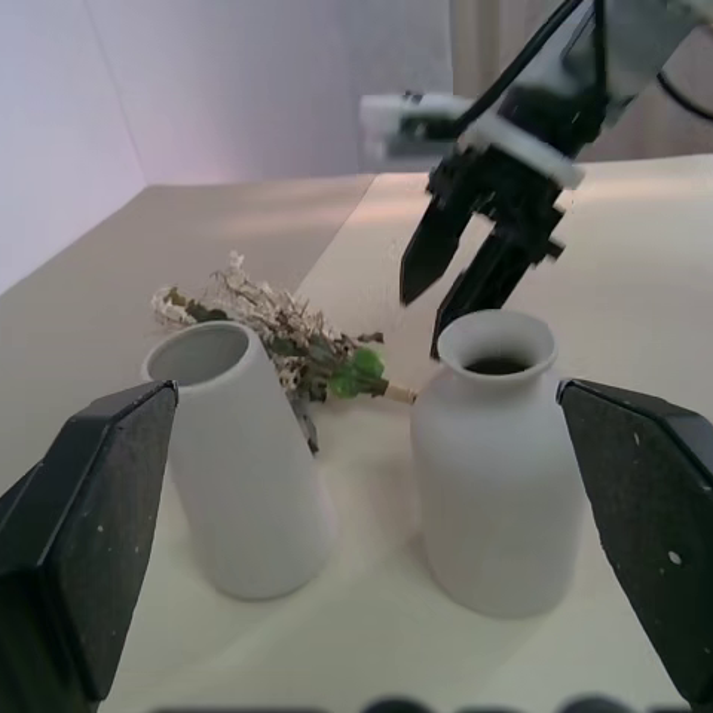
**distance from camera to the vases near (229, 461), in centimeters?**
25.3cm.

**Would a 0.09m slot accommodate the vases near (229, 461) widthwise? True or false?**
True.

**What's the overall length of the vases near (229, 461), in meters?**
0.144m.

